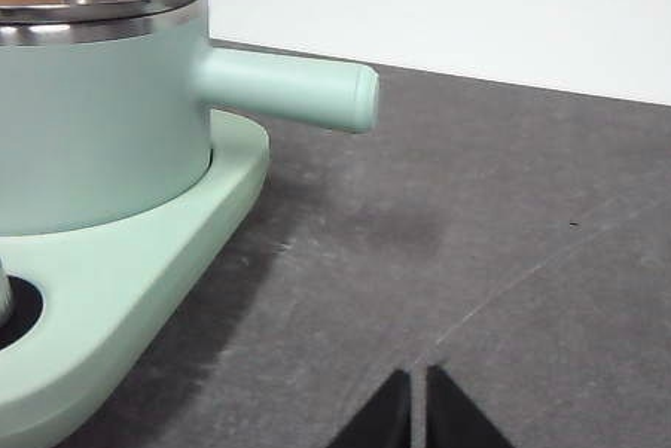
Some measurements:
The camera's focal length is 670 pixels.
Physically, the pot handle is about eighty-two millimetres in length.
Edge to edge, the pot handle spans twenty-eight millimetres.
